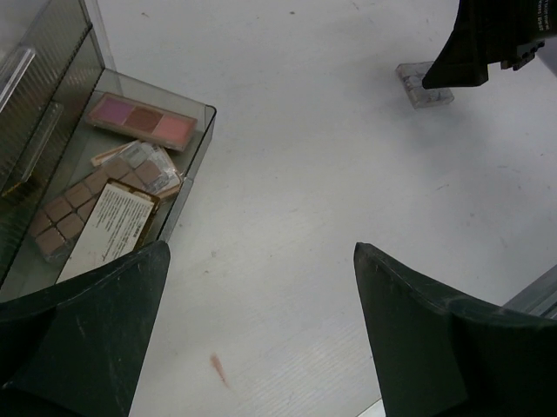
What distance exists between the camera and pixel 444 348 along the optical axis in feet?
0.23

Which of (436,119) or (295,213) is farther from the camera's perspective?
(436,119)

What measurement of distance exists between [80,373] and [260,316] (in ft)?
0.86

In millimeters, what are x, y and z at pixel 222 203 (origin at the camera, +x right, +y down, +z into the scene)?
(-53, -9, 369)

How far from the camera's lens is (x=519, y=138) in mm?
503

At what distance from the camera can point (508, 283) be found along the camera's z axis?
411 mm

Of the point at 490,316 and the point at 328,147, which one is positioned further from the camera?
the point at 328,147

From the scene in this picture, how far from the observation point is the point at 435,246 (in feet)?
1.34

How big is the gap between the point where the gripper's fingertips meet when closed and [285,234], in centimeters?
22.4

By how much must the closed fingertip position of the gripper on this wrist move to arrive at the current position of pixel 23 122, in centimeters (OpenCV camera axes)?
(-15.9, -7.6, 7.4)

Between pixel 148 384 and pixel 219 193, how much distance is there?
195 mm

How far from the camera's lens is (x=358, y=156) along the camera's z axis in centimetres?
42.9

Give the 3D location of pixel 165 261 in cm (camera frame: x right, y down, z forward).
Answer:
(-4.7, 2.2, 15.1)

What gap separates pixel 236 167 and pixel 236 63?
15.0 cm

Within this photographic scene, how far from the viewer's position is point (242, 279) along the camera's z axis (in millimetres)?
346

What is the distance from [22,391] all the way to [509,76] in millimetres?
698

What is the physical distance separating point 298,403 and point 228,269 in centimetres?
14.2

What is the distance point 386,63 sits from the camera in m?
0.50

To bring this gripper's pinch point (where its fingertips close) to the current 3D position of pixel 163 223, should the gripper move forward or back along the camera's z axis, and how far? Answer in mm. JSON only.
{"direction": "forward", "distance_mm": 173}

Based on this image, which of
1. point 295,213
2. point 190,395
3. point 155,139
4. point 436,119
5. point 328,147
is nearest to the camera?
point 190,395

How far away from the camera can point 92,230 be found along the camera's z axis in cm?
29.4

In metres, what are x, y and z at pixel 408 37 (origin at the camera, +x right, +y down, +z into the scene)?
(0.214, -0.273, 0.530)

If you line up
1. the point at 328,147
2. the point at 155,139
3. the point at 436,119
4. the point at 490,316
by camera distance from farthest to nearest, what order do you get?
the point at 436,119, the point at 328,147, the point at 155,139, the point at 490,316

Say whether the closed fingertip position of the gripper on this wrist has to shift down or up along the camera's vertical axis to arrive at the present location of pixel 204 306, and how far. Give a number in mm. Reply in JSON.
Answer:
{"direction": "down", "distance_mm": 74}

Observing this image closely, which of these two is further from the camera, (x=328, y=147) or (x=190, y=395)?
(x=328, y=147)

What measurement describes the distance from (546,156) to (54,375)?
63.5 cm

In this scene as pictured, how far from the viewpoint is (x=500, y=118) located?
1.670ft
